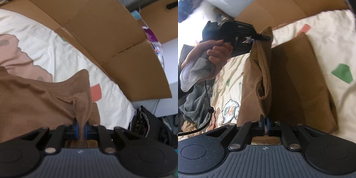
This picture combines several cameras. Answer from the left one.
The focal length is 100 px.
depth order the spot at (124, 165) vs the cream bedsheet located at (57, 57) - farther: the cream bedsheet located at (57, 57)
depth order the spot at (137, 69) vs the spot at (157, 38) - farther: the spot at (157, 38)
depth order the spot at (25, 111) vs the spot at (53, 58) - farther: the spot at (53, 58)
